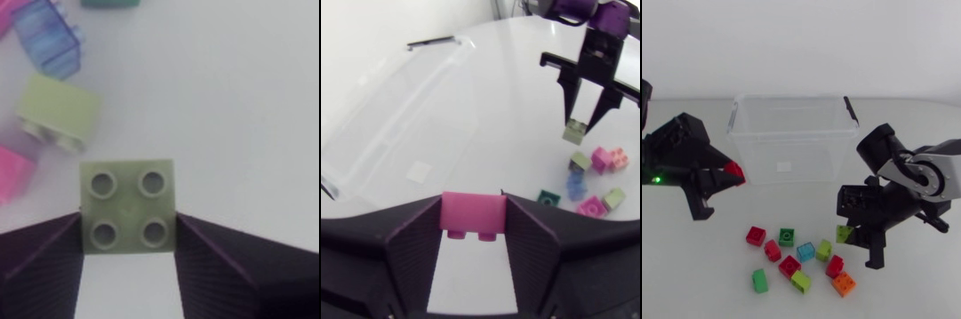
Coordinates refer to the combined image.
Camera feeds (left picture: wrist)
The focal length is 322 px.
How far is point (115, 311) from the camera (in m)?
0.14
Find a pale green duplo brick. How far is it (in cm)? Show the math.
Pixel: (130, 208)
Opposite edges: (80, 208), (174, 205)
Apparent size = sqrt((174 - 80)^2 + (208 - 205)^2) = 94 px
Physical size ≈ 3.0 cm
Depth = focal length * physical size / apparent size = 322 * 3.0 / 94 = 10.3 cm
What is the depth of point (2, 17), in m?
0.14
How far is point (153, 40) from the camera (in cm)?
16.8
